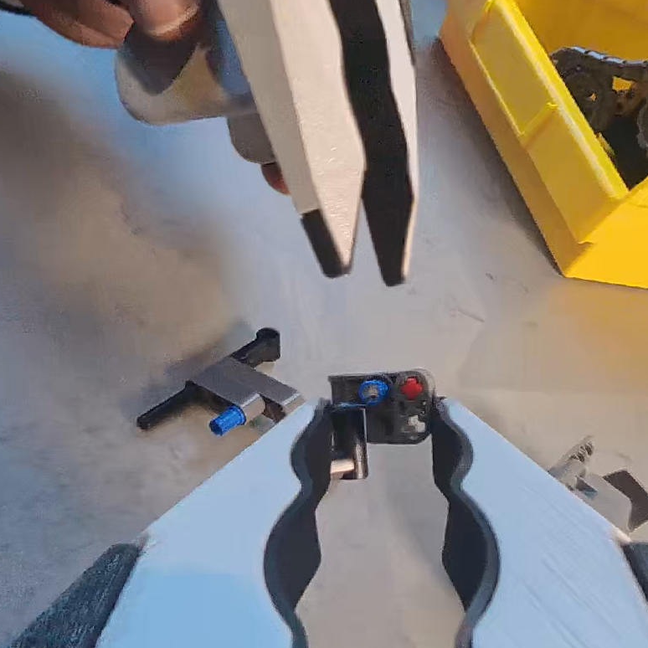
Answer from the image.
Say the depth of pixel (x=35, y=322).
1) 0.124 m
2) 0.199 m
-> 2) 0.199 m
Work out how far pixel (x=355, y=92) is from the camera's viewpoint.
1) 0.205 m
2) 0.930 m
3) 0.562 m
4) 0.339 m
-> 1) 0.205 m
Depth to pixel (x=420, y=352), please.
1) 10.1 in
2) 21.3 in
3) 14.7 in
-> 1) 10.1 in
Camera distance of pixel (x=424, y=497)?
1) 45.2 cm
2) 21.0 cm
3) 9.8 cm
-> 2) 21.0 cm
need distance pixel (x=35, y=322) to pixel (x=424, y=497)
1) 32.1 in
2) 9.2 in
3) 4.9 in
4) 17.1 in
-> 3) 4.9 in
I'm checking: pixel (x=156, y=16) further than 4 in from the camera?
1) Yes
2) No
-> 1) Yes
